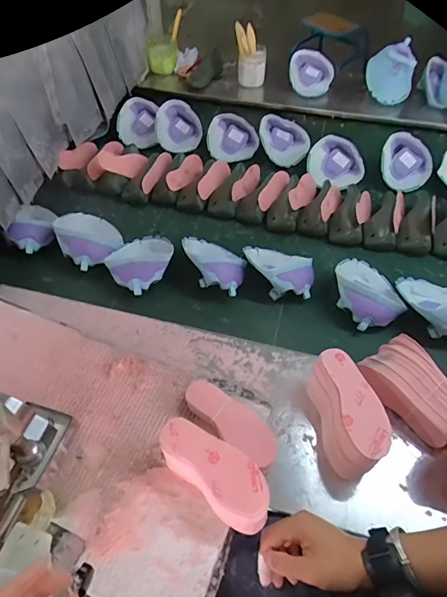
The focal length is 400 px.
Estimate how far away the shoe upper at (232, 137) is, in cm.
102.0
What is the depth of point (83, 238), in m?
0.794
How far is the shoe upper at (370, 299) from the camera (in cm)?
73.9
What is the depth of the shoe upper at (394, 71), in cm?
105.5
